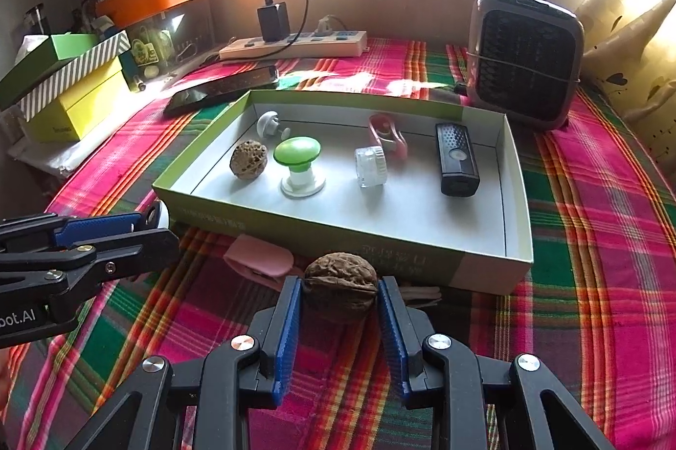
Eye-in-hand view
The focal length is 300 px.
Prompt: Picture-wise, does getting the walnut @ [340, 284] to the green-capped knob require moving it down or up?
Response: Up.

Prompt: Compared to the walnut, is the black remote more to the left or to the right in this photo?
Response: Right.

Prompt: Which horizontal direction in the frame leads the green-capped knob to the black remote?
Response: Right.

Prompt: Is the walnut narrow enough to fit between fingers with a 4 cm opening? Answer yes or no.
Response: Yes.

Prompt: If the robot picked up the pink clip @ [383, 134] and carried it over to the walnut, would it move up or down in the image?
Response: Down.

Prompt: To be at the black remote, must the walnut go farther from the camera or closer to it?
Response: Farther.

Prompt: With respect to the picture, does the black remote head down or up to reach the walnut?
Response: Down.

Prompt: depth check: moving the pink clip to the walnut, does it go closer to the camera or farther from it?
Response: Closer.

